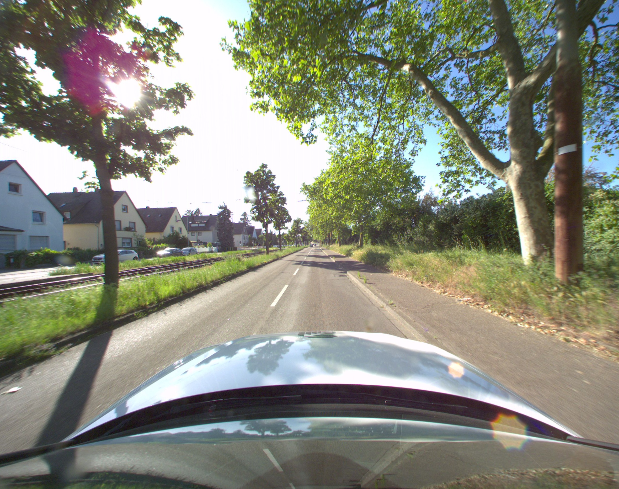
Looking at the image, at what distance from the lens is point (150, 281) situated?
656cm

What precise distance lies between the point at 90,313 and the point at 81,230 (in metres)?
40.2

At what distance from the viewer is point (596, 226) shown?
326 inches

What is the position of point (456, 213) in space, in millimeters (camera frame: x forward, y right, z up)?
(17893, 11007, 2236)

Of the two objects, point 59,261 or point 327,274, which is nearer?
point 327,274

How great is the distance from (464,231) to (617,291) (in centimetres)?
1441

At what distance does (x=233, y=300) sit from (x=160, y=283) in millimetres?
2640

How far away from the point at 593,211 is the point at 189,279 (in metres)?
15.0

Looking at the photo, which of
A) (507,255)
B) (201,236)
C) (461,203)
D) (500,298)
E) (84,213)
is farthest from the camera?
(201,236)

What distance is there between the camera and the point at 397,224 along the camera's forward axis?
1066 inches

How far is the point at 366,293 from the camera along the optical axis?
283 inches

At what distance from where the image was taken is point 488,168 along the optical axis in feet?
18.0

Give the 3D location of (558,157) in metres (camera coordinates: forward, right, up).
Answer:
(3.95, 4.19, 1.44)

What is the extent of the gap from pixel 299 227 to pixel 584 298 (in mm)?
63827

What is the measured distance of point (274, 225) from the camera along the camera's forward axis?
3532 cm

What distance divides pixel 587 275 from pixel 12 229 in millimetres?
39136

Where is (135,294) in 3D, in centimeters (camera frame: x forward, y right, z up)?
(585, -451, -129)

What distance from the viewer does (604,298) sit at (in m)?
3.38

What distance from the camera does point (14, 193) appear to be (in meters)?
23.8

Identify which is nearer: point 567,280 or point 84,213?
point 567,280

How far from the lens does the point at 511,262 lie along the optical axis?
487 cm

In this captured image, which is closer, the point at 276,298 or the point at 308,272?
the point at 276,298

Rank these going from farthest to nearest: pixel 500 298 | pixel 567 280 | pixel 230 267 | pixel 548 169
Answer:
pixel 548 169 > pixel 230 267 > pixel 500 298 > pixel 567 280
